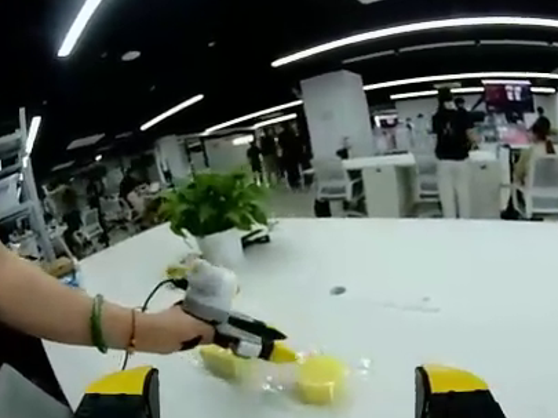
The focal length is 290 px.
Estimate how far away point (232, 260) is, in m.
0.951
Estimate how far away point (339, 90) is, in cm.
525.8
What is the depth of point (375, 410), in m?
0.338
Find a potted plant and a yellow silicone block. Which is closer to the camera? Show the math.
Potted plant: at (218, 206), depth ≈ 87.0 cm
Yellow silicone block: at (321, 373), depth ≈ 38.3 cm
Depths: 38.3 < 87.0
Answer: yellow silicone block
